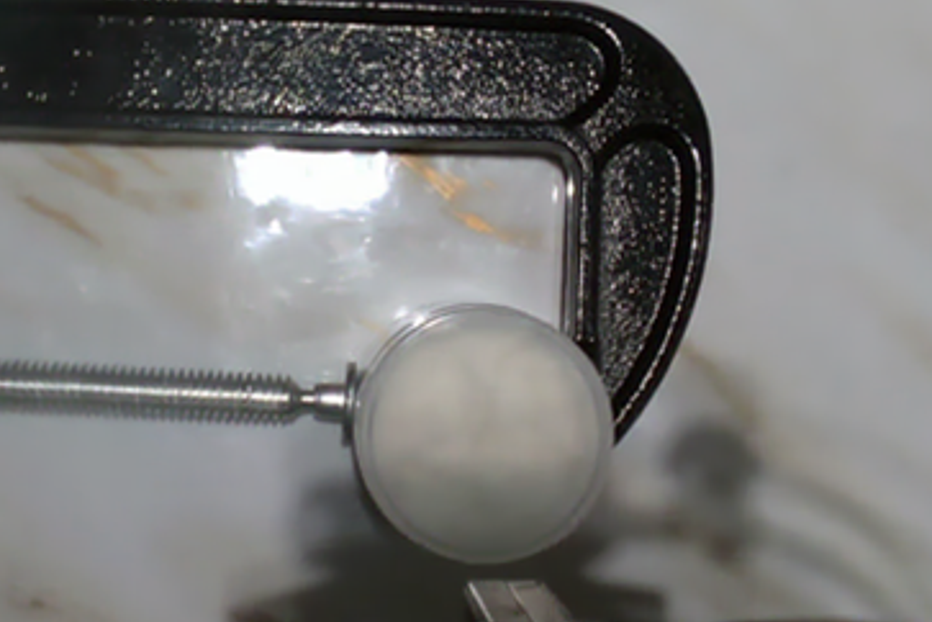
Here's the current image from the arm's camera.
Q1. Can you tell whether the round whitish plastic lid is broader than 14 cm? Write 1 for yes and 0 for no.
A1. 0

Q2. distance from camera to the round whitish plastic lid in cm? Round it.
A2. 30

